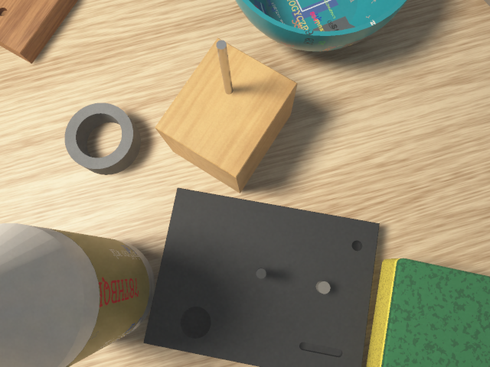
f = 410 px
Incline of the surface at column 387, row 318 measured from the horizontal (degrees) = 88 degrees
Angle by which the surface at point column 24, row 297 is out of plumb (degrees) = 32 degrees
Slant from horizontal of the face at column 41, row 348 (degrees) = 58 degrees
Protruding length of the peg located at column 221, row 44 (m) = 0.053m
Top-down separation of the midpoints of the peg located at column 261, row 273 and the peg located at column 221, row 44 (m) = 0.110m
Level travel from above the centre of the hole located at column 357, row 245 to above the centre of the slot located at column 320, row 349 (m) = 0.069m
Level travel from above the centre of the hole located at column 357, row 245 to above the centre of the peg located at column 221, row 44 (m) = 0.122m
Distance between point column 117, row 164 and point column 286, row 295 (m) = 0.143m
